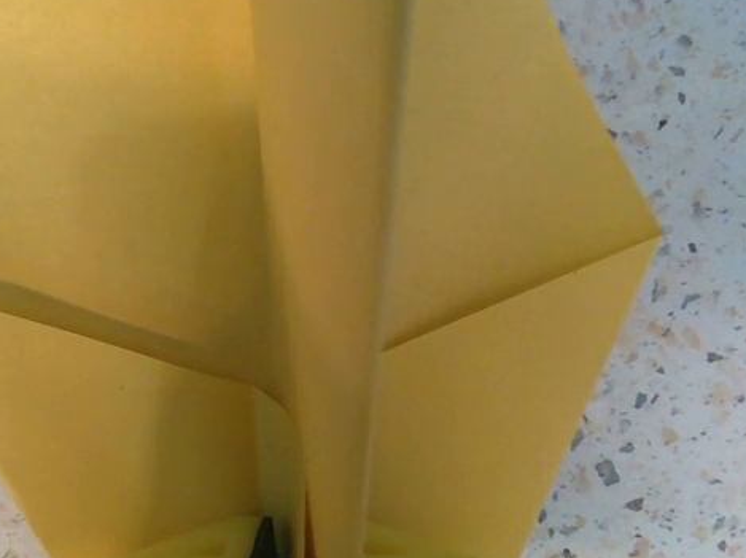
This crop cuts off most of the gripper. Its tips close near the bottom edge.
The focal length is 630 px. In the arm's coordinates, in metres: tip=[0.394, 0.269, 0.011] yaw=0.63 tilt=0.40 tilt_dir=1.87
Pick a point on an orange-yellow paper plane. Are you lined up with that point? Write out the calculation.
Orange-yellow paper plane: pixel (169, 196)
Where the gripper would land: (291, 545)
Error right in the picture ≈ -0.017 m
Error up in the picture ≈ 0.052 m
Picture right, in the arm's axes = (cos(yaw), sin(yaw)) = (cos(0.63), sin(0.63)) = (0.808, 0.589)
Picture up, in the arm's axes = (-sin(yaw), cos(yaw)) = (-0.589, 0.808)
Move = error right × picture right + error up × picture up = -0.017 × (0.808, 0.589) + 0.052 × (-0.589, 0.808) = (-0.044, 0.032) m
Target = tip + move = (0.394, 0.269) + (-0.044, 0.032) = (0.350, 0.301) m
Distance to move = √((-0.044)² + 0.032²) = 0.054 m
Lined up (within 0.02 m)? 0.054 ≥ 0.02, so no
